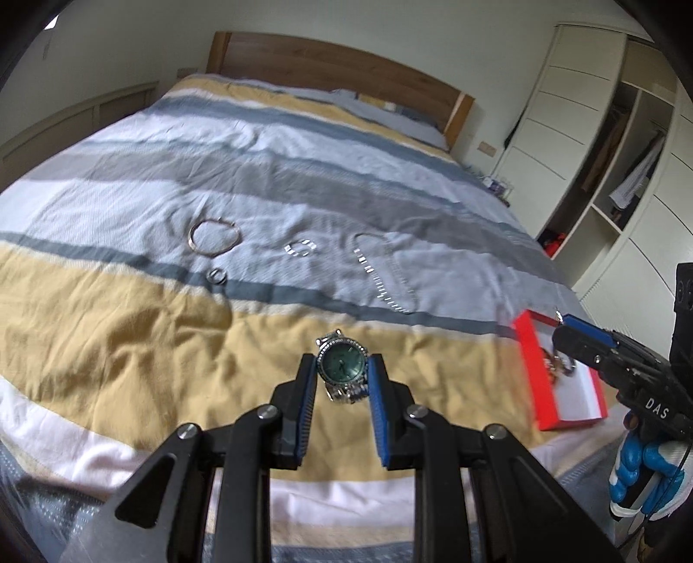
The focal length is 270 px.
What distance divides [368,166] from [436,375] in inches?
24.12

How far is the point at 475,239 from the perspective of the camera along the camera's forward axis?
1.795ft

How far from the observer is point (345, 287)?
0.320 metres

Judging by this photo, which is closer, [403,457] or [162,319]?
[403,457]

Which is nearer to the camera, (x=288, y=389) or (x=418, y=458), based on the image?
(x=418, y=458)

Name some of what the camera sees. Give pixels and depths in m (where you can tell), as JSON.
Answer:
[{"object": "striped bedspread", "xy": [130, 328], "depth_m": 0.181}, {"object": "silver chain", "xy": [381, 273]}, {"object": "red jewelry box", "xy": [531, 359], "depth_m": 0.322}, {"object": "gold bangle", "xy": [215, 237]}, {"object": "small ring", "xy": [217, 274]}, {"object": "green dial", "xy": [342, 368], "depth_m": 0.120}]

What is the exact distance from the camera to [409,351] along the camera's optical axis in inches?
11.14

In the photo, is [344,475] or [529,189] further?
[529,189]

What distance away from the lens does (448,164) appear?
114.9 centimetres

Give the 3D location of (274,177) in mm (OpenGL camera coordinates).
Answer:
(-130, 217, -464)

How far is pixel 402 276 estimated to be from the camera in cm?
37.5

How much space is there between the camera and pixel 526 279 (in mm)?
509

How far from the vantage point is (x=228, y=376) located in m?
0.197

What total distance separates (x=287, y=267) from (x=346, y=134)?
0.867 meters

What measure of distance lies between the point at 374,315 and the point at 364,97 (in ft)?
5.469

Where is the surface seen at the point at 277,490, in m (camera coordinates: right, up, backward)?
(-0.047, -0.143, -0.149)

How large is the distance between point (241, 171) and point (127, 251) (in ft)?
0.944

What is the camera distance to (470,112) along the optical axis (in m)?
1.500
